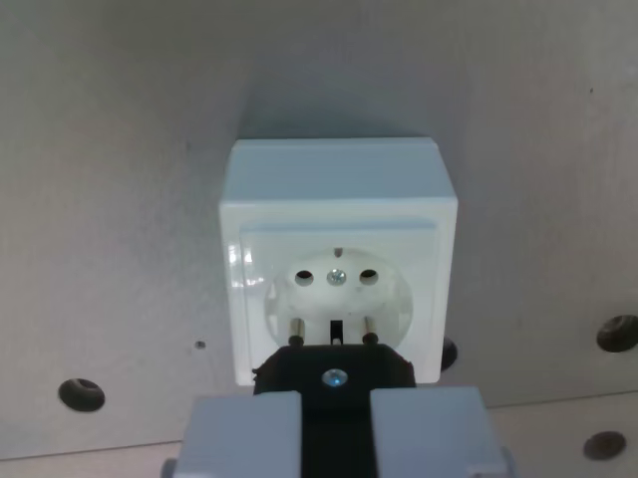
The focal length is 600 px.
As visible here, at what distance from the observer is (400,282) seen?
174 mm

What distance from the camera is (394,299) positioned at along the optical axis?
181 millimetres

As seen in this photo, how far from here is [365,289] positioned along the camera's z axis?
0.611 feet

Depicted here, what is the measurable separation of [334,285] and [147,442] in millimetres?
127

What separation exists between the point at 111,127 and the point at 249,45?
51mm

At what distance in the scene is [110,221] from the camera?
0.21 metres

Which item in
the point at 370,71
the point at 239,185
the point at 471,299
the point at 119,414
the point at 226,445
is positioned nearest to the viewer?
the point at 226,445

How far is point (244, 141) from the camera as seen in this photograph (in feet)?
0.63

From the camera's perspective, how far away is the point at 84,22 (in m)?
0.17

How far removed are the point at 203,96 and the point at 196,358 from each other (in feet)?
0.34

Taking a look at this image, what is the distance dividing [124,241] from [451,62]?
0.404 feet

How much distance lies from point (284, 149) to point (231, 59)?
3.1 centimetres

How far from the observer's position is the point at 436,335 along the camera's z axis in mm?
179

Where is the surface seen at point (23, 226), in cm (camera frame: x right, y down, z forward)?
(-10.3, -0.7, 20.6)

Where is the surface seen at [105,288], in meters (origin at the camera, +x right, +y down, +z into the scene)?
(-0.080, 0.015, 0.220)

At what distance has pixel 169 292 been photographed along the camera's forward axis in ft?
0.73

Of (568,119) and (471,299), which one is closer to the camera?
(568,119)

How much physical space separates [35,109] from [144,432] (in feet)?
0.45

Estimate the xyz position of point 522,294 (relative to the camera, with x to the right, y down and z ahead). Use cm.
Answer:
(7.2, 1.7, 22.6)

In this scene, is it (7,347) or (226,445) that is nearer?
(226,445)

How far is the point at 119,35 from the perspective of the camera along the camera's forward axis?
177 millimetres

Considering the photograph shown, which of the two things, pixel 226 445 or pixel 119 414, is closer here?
pixel 226 445

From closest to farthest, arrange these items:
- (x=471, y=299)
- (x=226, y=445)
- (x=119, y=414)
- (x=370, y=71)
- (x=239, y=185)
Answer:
(x=226, y=445) < (x=239, y=185) < (x=370, y=71) < (x=471, y=299) < (x=119, y=414)
